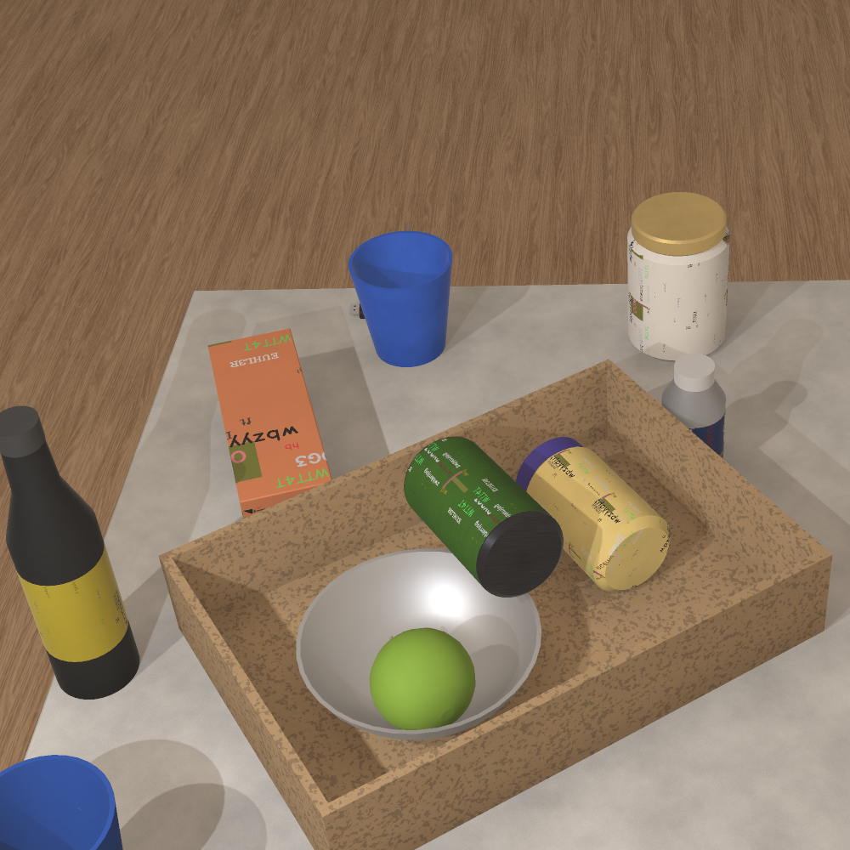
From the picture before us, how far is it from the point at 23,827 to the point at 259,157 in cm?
212.2

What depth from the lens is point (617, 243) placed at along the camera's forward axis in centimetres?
258.8

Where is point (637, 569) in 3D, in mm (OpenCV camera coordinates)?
(151, 103, 1102)

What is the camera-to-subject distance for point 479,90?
9.955 feet

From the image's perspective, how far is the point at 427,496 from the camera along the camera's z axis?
1.080m

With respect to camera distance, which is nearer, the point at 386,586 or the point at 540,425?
the point at 386,586

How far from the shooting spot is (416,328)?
1313 millimetres

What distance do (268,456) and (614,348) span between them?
1.132ft

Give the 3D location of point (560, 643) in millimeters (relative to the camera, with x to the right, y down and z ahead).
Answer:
(95, 153, 1086)

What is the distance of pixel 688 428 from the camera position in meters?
1.163

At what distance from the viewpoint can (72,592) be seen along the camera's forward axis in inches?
40.26

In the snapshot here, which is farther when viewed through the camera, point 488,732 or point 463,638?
point 463,638

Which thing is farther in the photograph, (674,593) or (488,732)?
(674,593)

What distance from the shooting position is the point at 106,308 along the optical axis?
2.578 m

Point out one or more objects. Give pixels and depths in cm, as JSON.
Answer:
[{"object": "box", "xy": [268, 420], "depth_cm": 119.5}]

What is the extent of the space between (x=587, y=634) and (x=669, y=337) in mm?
315

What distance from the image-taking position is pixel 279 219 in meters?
2.740

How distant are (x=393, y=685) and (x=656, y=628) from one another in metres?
0.217
